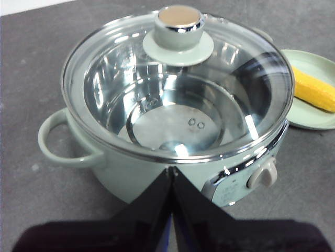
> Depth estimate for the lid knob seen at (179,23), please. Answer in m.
It's 0.207 metres away.
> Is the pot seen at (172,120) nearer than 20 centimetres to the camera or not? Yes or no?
No
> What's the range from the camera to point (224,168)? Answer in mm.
204 millimetres or so.
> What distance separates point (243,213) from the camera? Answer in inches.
It's 11.8 inches away.
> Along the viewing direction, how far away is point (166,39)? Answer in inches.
Maybe 8.4 inches.
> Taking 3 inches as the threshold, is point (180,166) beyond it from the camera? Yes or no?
Yes
